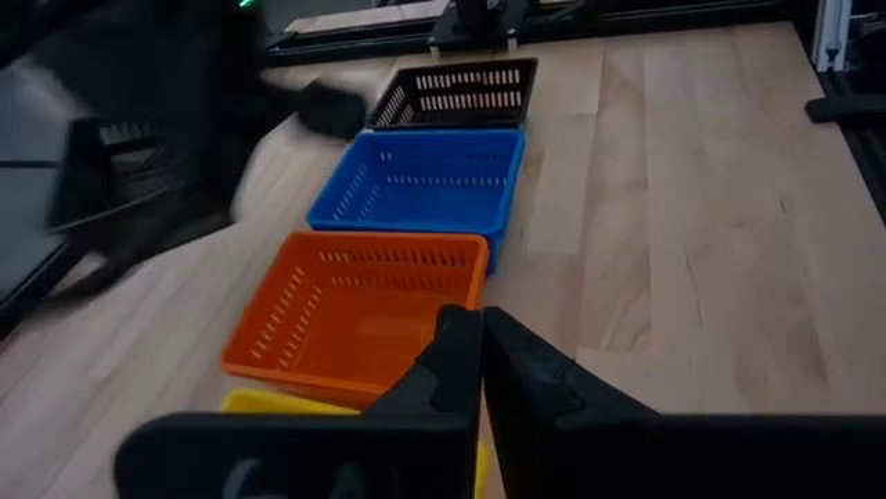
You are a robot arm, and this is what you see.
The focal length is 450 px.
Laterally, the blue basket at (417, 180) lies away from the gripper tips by 39 mm to the left.
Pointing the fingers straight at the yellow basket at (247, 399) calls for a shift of 127 mm to the left and 114 mm down.
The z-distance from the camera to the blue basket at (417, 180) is 422 mm.
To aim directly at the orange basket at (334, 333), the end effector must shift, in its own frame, down.
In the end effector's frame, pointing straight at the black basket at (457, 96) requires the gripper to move up.
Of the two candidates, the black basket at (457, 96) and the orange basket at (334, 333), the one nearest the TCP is the orange basket.
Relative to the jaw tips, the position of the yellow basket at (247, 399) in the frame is lower.
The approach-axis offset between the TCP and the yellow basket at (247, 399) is 119 mm.
